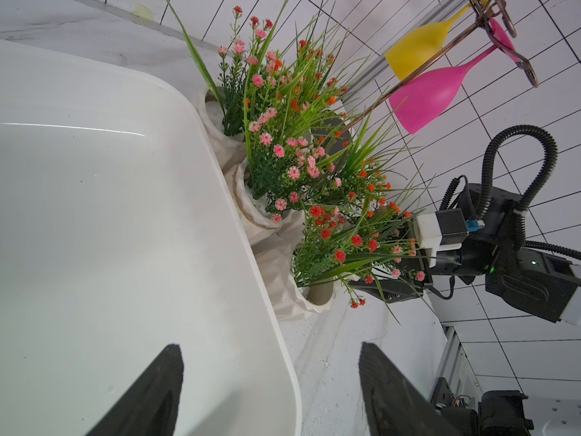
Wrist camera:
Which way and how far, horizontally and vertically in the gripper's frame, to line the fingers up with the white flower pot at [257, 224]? Left 0.7 cm / down 4.4 cm.
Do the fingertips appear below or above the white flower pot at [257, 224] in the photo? Below.
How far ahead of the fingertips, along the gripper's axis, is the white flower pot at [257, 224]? 17.1 cm.
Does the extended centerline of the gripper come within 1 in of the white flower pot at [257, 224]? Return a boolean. False
